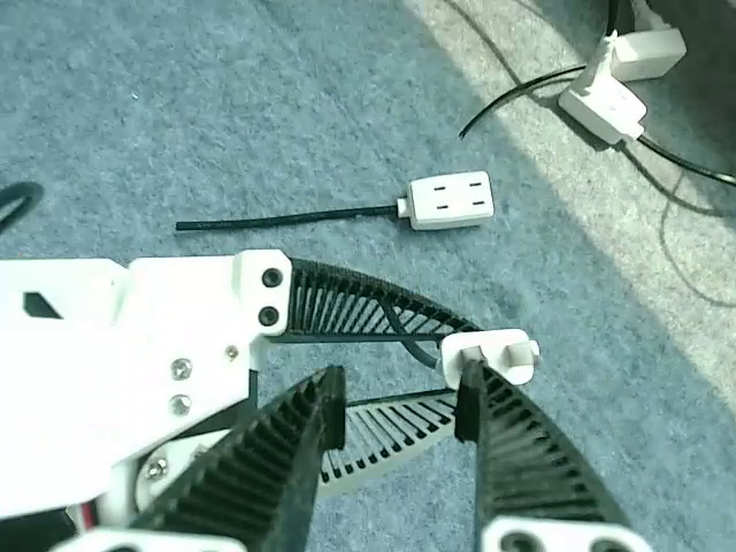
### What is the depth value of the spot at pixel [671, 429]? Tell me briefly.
Looks like 31.3 cm.

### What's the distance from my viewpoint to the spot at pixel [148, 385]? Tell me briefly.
Approximately 11.7 cm.

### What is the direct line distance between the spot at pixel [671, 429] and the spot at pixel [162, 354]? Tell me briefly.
Straight line: 30.5 cm.

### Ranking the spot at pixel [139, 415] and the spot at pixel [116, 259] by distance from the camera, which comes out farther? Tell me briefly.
The spot at pixel [116, 259].

